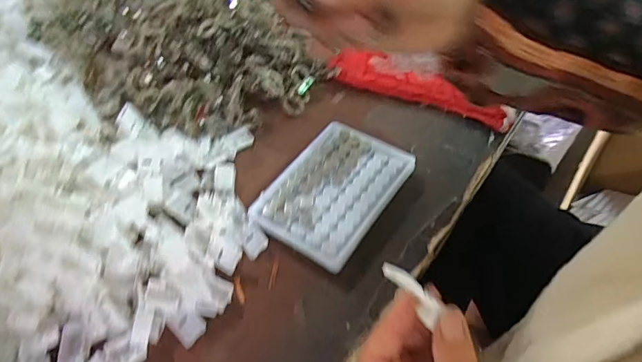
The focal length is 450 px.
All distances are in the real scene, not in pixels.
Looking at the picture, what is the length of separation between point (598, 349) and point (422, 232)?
0.601ft

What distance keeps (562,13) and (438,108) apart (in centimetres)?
19.0

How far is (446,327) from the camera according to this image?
0.226 metres

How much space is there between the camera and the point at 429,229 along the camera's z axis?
0.373 m

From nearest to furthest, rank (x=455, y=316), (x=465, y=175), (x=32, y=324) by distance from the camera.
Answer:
(x=455, y=316) → (x=32, y=324) → (x=465, y=175)

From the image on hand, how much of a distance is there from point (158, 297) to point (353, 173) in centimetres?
19.2

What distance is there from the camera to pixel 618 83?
30.0cm

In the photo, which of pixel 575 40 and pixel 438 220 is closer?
pixel 575 40

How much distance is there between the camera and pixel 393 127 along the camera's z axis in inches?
17.77

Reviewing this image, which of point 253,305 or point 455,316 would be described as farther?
point 253,305

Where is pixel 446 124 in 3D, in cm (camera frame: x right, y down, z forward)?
(12.6, -5.6, 44.4)

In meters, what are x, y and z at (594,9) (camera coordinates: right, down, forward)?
(0.171, -0.107, 0.279)

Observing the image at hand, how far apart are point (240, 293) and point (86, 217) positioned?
0.467 feet

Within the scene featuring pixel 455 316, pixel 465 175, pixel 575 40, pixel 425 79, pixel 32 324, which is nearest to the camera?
pixel 455 316

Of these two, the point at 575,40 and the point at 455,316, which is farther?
the point at 575,40

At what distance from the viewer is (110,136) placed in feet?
1.434

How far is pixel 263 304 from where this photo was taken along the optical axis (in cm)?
34.9

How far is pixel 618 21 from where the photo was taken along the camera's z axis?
28.1 centimetres

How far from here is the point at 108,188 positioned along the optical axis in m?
0.387

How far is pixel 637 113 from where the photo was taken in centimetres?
31.8

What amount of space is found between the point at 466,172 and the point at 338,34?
0.193m

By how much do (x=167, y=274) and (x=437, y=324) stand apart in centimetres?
21.3

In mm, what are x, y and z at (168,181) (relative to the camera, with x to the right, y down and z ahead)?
(-142, 0, 415)
